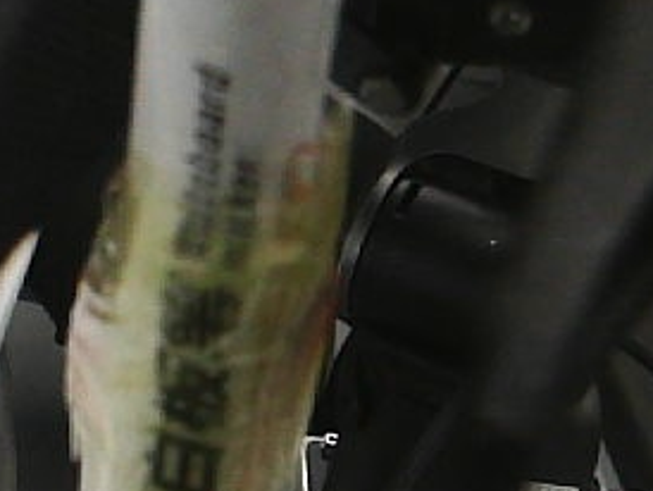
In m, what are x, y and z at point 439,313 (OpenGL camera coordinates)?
(0.040, -0.024, -0.425)

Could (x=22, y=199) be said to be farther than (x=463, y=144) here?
No

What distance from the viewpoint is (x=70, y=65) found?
0.407 feet

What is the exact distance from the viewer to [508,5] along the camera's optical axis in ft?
0.529

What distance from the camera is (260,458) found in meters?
0.101

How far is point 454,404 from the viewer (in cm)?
43.7

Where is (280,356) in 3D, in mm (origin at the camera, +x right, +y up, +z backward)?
(-4, -9, -97)

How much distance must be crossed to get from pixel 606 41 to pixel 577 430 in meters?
0.365

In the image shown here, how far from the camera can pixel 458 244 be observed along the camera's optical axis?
16.48 inches

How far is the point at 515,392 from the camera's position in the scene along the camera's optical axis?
11.3 centimetres

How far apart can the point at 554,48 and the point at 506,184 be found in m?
0.262

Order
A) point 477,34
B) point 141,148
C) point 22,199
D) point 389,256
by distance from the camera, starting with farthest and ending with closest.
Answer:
point 389,256, point 477,34, point 22,199, point 141,148

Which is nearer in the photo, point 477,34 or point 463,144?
point 477,34

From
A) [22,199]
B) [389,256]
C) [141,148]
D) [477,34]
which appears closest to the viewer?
[141,148]

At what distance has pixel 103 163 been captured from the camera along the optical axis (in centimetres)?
13.1

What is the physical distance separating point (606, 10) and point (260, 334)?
0.041 metres

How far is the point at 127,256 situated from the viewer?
9.5 centimetres

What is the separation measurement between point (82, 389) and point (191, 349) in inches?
0.55

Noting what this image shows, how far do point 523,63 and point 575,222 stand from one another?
7.1 cm

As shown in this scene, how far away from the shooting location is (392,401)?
44.8 centimetres

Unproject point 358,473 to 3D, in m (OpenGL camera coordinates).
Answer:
(0.013, -0.090, -0.468)

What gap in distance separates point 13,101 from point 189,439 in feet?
0.141

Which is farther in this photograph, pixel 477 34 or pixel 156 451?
pixel 477 34
